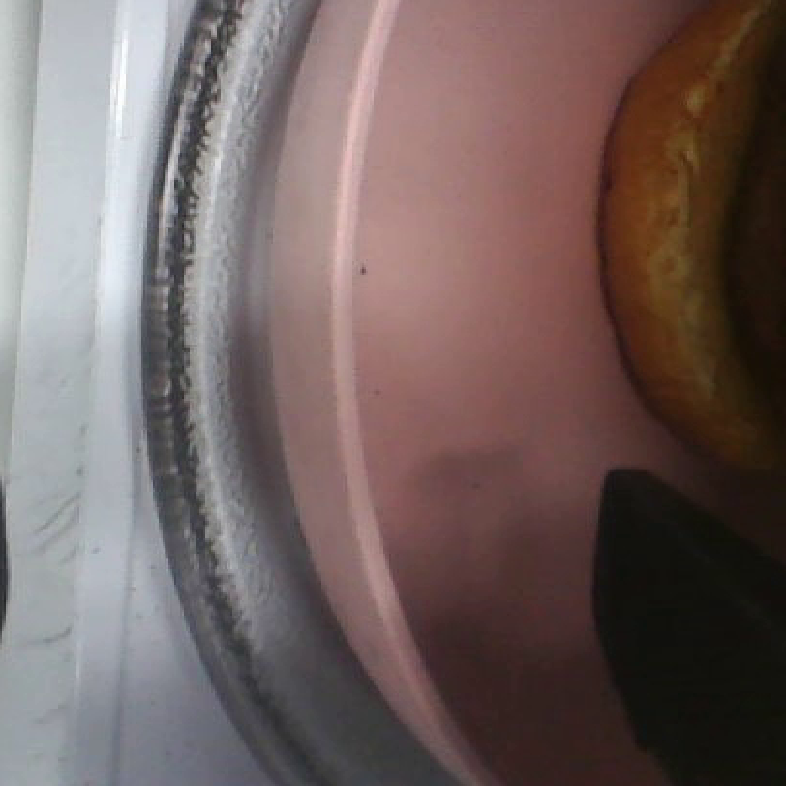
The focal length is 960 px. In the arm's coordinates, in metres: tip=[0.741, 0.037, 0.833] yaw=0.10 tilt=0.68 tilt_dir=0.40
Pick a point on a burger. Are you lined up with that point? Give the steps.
Burger: pixel (771, 227)
Where the gripper would land if lowered vertically: (308, 537)
Offset right in the image ≈ 0.114 m
Offset up in the image ≈ 0.032 m
Image right, in the arm's axes = (cos(yaw), sin(yaw)) = (cos(0.10), sin(0.10)) = (0.995, 0.100)
Image up, in the arm's axes = (-sin(yaw), cos(yaw)) = (-0.100, 0.995)
Move = offset right · image right + offset up · image up = 0.114 · (0.995, 0.100) + 0.032 · (-0.100, 0.995) = (0.110, 0.043) m
Target = tip + move = (0.741, 0.037) + (0.110, 0.043) = (0.851, 0.080) m
Distance to move = √(0.110² + 0.043²) = 0.118 m
Lined up (within 0.02 m)? 0.118 ≥ 0.02, so no
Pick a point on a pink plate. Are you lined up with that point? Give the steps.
Pink plate: pixel (461, 343)
Where the gripper would land if lowered vertically: (308, 537)
Offset right in the image ≈ 0.058 m
Offset up in the image ≈ 0.011 m
Image right, in the arm's axes = (cos(yaw), sin(yaw)) = (cos(0.10), sin(0.10)) = (0.995, 0.100)
Image up, in the arm's axes = (-sin(yaw), cos(yaw)) = (-0.100, 0.995)
Move = offset right · image right + offset up · image up = 0.058 · (0.995, 0.100) + 0.011 · (-0.100, 0.995) = (0.057, 0.017) m
Target = tip + move = (0.741, 0.037) + (0.057, 0.017) = (0.798, 0.054) m
Distance to move = √(0.057² + 0.017²) = 0.059 m
Lined up (within 0.02 m)? 0.059 ≥ 0.02, so no
